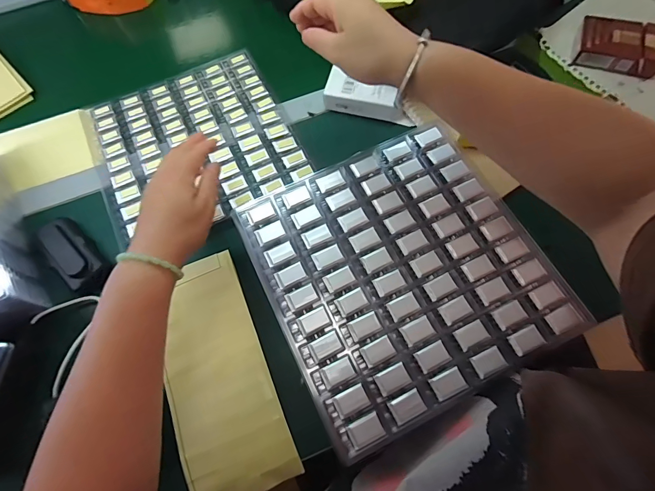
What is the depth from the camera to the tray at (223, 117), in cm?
50.6
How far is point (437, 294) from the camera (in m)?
0.36
